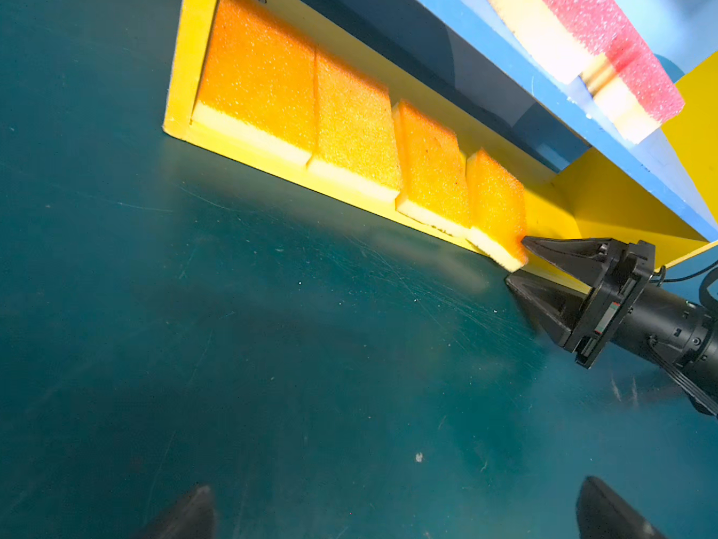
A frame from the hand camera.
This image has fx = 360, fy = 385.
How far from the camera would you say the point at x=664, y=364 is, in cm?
24.6 cm
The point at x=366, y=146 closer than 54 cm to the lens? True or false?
true
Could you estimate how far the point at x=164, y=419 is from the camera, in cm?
16.2 cm
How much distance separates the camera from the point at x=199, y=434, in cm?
16.6 cm
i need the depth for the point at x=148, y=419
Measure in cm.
15.9 cm
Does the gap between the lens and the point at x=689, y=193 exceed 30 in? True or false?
false
